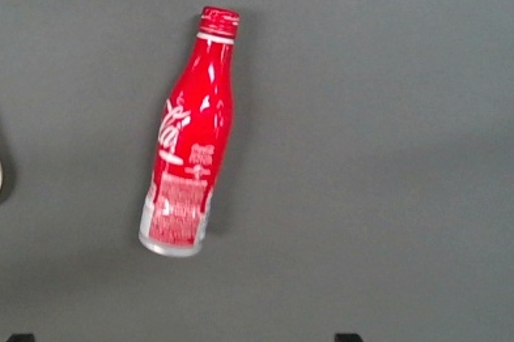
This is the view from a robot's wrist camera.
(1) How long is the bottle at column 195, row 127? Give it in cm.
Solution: 18.7 cm
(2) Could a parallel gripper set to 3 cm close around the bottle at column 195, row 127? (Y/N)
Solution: N
